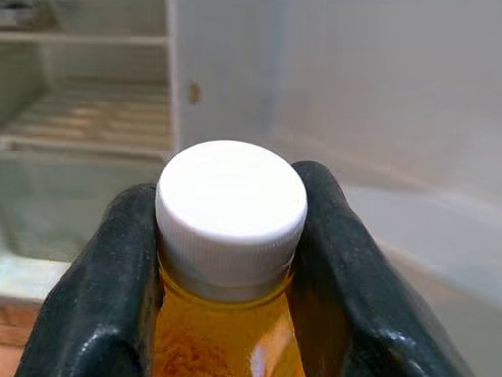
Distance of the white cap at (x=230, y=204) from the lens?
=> Roughly 7.3 centimetres.
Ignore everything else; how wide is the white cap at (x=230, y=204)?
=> Just about 2.6 centimetres.
